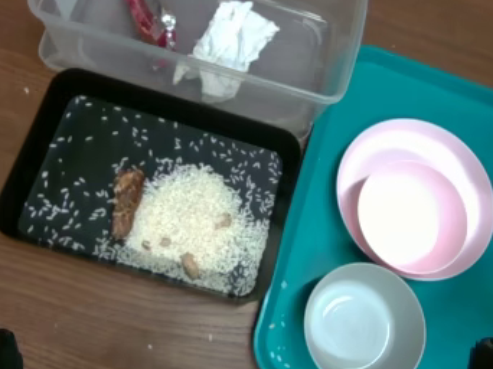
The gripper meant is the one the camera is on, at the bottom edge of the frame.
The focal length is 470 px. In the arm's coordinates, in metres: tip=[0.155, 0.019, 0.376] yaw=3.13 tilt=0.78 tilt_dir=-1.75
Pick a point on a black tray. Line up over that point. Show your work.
Black tray: at (195, 133)
Where the gripper would land: (179, 341)
Error right in the image ~ 0.005 m
Error up in the image ~ 0.221 m
Image right, in the arm's axes = (cos(yaw), sin(yaw)) = (cos(3.13), sin(3.13)) = (-1.000, 0.012)
Image up, in the arm's axes = (-sin(yaw), cos(yaw)) = (-0.012, -1.000)
Move = error right * image right + error up * image up = 0.005 * (-1.000, 0.012) + 0.221 * (-0.012, -1.000) = (-0.008, -0.221) m
Target = tip + move = (0.155, 0.019) + (-0.008, -0.221) = (0.147, -0.202) m
Length of the move = sqrt((-0.008)**2 + (-0.221)**2) = 0.221 m
Already lined up (within 0.02 m)? 0.221 >= 0.02, so no
